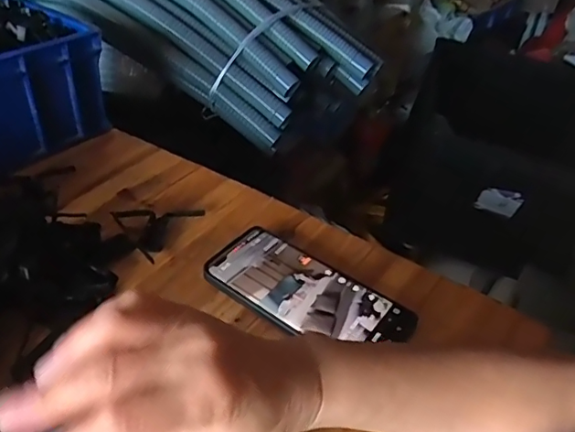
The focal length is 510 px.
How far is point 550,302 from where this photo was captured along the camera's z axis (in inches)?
43.53

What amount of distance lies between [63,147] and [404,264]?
40.6cm

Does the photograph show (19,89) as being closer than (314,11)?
Yes

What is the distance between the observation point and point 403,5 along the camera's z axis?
1387 millimetres

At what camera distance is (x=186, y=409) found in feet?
0.665

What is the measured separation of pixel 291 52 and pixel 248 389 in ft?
1.986

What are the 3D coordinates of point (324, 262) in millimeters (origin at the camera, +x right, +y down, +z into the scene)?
(32, 41, 451)

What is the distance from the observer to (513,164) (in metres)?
1.101

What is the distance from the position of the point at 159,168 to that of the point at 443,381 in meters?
0.393

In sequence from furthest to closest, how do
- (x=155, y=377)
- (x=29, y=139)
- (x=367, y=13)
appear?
(x=367, y=13)
(x=29, y=139)
(x=155, y=377)

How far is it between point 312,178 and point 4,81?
850 mm

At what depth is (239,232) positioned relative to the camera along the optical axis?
493mm

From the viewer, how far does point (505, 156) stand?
109.9cm

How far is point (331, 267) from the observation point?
0.439 m

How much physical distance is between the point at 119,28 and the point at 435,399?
679mm

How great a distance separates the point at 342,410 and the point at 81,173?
400 millimetres

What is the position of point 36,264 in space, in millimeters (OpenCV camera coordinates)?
(-194, 37, 379)

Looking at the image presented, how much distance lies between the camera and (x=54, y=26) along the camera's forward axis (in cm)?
56.2

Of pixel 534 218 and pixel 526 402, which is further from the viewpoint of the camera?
pixel 534 218

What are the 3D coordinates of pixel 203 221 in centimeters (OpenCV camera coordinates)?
(-8.3, 0.5, 49.4)

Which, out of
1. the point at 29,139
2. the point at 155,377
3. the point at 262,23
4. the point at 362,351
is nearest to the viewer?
the point at 155,377

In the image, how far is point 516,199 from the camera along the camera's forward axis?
114.3 centimetres

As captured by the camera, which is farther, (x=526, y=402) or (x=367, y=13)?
(x=367, y=13)
